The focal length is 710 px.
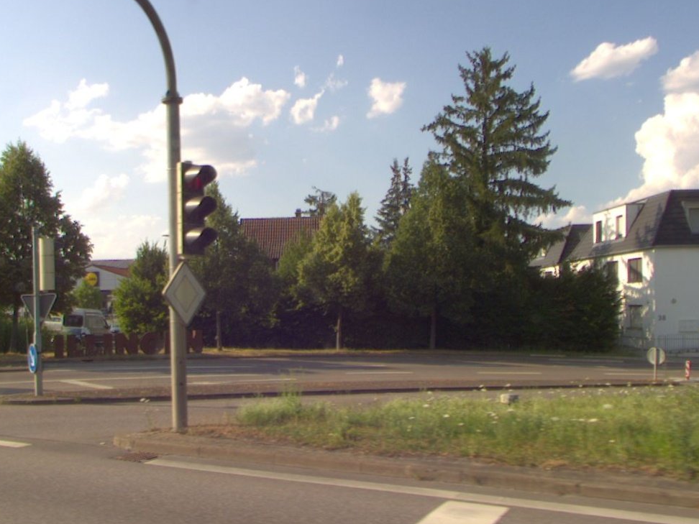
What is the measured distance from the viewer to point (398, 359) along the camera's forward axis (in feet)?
115

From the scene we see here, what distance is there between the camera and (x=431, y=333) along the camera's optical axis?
133 ft

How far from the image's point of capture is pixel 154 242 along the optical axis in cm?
4247

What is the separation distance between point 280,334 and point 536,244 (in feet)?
49.1

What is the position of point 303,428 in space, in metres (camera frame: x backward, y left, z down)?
(-8.31, 0.55, 1.91)

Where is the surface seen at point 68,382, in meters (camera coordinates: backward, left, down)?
(-19.43, 8.11, 3.32)

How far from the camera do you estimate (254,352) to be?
35.9 metres

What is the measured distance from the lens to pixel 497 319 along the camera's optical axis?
1629 inches

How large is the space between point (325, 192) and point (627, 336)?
105 ft

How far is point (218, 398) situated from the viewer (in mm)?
16493

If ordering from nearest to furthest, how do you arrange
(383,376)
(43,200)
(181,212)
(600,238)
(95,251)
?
1. (181,212)
2. (383,376)
3. (43,200)
4. (95,251)
5. (600,238)

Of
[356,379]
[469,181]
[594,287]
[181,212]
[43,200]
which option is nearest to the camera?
[181,212]

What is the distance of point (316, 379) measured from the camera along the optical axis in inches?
938

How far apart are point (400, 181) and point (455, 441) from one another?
55261mm

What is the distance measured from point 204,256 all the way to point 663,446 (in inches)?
216

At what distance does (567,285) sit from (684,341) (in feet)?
28.0

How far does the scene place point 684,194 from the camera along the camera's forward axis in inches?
1891

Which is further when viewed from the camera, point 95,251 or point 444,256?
point 444,256

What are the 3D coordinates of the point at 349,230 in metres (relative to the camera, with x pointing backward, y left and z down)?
(-36.35, 0.08, -1.53)

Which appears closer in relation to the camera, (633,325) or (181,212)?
(181,212)

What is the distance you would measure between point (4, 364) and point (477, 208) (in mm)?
28059

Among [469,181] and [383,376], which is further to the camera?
[469,181]

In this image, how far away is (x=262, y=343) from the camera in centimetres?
4022
